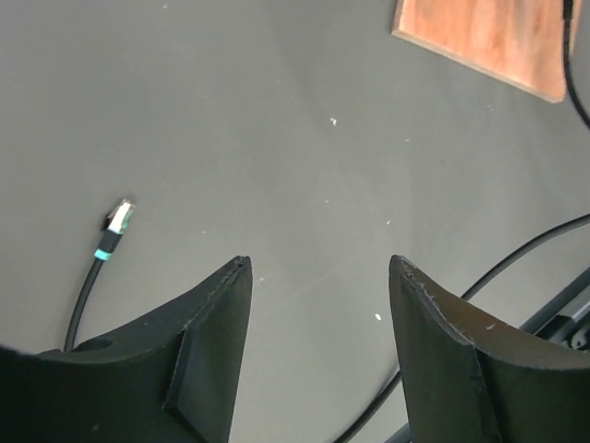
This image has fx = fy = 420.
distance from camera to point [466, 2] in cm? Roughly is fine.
39
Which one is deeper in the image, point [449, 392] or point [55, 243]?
point [55, 243]
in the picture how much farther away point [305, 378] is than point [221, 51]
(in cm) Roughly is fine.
5
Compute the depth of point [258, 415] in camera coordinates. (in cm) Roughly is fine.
37
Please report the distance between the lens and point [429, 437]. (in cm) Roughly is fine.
9
